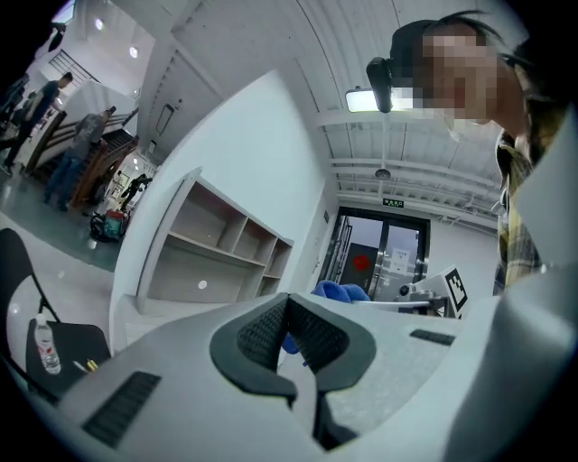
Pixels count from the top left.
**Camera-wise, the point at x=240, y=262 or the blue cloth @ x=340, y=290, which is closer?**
the blue cloth @ x=340, y=290

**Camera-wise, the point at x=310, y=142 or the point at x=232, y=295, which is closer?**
the point at x=232, y=295

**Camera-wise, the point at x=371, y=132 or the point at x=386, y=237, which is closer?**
the point at x=371, y=132

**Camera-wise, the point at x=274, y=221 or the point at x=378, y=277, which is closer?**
the point at x=274, y=221

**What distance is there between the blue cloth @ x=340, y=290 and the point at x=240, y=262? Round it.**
3 ft

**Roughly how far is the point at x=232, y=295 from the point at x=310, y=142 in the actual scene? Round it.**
5 ft

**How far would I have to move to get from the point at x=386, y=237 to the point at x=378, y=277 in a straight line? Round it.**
3 ft

